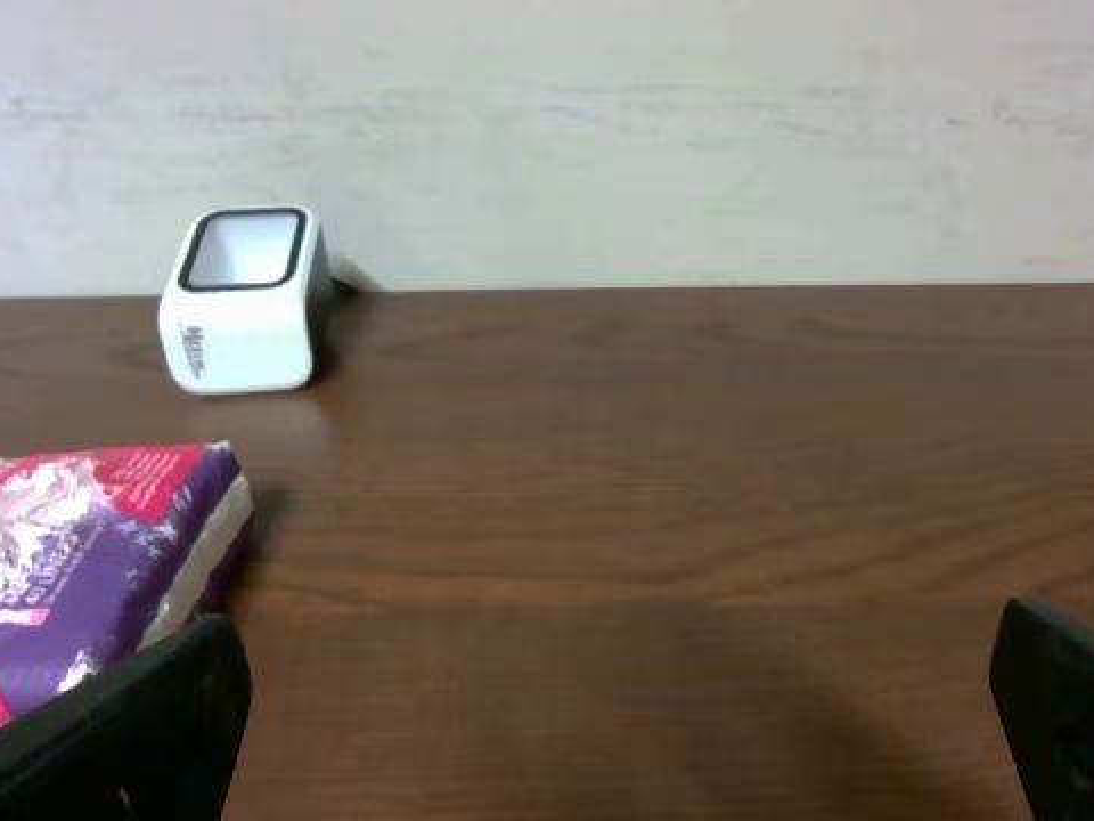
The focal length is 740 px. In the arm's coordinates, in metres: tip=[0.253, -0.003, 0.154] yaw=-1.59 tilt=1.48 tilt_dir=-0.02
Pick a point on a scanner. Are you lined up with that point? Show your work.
Scanner: at (245, 311)
Where the gripper would land, going straight down: below the image
Offset right in the image ≈ -0.223 m
Offset up in the image ≈ 0.351 m
Image right, in the arm's axes = (cos(yaw), sin(yaw)) = (cos(-1.59), sin(-1.59)) = (-0.019, -1.000)
Image up, in the arm's axes = (-sin(yaw), cos(yaw)) = (1.000, -0.019)
Move = offset right * image right + offset up * image up = -0.223 * (-0.019, -1.000) + 0.351 * (1.000, -0.019) = (0.355, 0.216) m
Goal = tip + move = (0.253, -0.003) + (0.355, 0.216) = (0.608, 0.213) m
Length of the move = sqrt(0.355^2 + 0.216^2) = 0.416 m
Lined up (within 0.02 m)? 0.416 >= 0.02, so no
